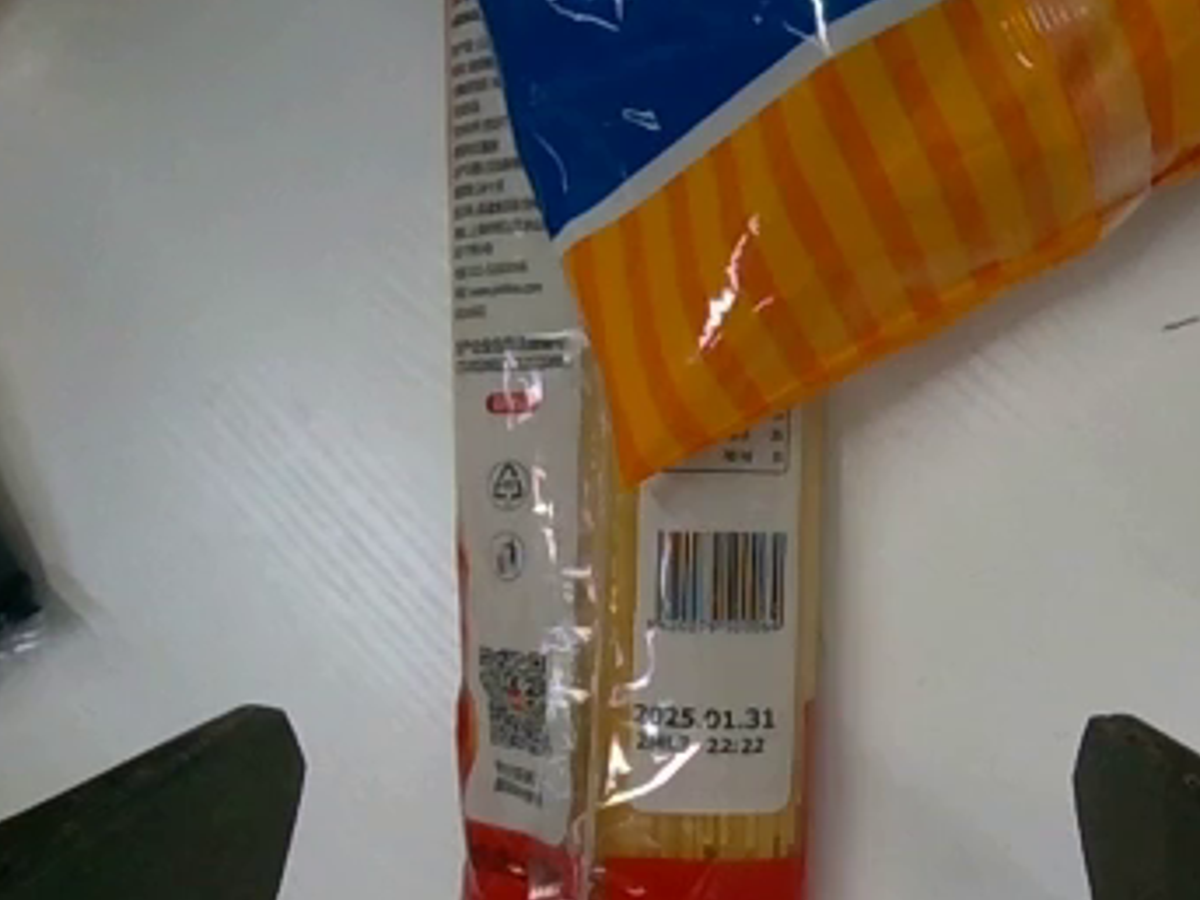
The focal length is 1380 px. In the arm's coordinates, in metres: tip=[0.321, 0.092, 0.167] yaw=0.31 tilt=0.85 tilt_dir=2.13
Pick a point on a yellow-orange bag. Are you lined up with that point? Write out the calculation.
Yellow-orange bag: pixel (862, 19)
Going straight down, the gripper lands at: (901, 618)
Offset right in the image: about 0.003 m
Offset up in the image: about 0.106 m
Image right, in the arm's axes = (cos(yaw), sin(yaw)) = (cos(0.31), sin(0.31)) = (0.952, 0.305)
Image up, in the arm's axes = (-sin(yaw), cos(yaw)) = (-0.305, 0.952)
Move = offset right * image right + offset up * image up = 0.003 * (0.952, 0.305) + 0.106 * (-0.305, 0.952) = (-0.029, 0.102) m
Goal = tip + move = (0.321, 0.092) + (-0.029, 0.102) = (0.292, 0.194) m
Distance to move = sqrt((-0.029)^2 + 0.102^2) = 0.106 m
Lined up (within 0.02 m)? 0.106 >= 0.02, so no
